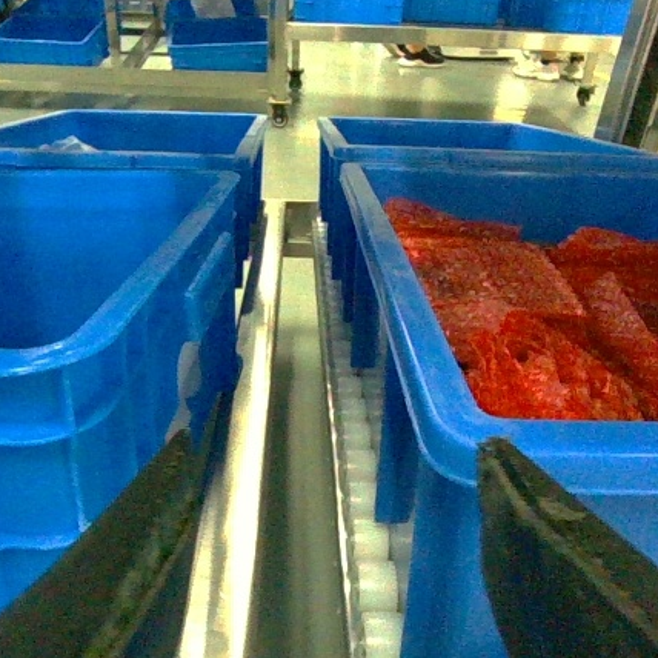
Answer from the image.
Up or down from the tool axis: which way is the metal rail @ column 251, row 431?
The gripper should go down.
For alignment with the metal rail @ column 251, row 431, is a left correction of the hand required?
yes
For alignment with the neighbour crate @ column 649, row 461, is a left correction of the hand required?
no
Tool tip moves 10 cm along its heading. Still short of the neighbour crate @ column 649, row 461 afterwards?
no
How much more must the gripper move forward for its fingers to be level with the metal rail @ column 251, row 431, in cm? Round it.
That'd be 29 cm.
